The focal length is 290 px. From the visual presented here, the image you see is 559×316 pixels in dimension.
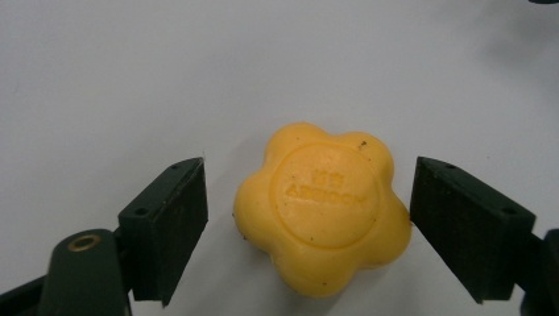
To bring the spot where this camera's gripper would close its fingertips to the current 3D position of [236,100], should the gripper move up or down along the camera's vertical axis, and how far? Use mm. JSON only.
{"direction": "up", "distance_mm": 39}

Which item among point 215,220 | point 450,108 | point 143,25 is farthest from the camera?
point 143,25

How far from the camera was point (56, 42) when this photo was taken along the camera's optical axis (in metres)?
0.171

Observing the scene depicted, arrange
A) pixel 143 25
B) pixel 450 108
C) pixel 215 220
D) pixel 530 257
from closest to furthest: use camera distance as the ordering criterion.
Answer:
pixel 530 257, pixel 215 220, pixel 450 108, pixel 143 25

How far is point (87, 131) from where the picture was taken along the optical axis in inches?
5.83

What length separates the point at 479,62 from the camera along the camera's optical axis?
6.54 inches

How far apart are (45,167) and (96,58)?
2.72 inches

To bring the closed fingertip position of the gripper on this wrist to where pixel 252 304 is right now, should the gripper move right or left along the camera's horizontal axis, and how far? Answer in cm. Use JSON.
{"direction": "left", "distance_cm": 2.1}

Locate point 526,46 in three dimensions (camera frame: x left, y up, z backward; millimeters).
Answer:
(-148, 67, -171)

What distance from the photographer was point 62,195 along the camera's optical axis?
135 mm

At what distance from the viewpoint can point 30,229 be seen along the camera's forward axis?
12.9 cm

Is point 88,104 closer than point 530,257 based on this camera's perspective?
No

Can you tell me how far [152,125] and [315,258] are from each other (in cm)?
10.9

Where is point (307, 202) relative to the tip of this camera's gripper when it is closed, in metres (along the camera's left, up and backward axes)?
(0.000, -0.008, 0.014)

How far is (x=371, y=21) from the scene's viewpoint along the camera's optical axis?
178mm

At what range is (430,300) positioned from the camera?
11.8 cm

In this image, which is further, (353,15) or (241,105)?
(353,15)

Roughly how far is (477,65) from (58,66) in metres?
0.243

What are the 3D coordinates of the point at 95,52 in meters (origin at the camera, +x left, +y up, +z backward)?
(0.109, 0.063, -0.169)

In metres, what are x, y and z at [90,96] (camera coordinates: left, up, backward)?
(0.104, 0.034, -0.156)

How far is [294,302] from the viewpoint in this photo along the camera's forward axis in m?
0.118

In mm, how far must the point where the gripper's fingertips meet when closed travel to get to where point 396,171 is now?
55

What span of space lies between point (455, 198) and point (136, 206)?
8.2cm

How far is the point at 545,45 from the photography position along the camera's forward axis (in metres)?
0.171

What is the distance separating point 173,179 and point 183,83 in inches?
3.71

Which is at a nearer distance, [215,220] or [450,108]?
[215,220]

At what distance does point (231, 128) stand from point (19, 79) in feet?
0.415
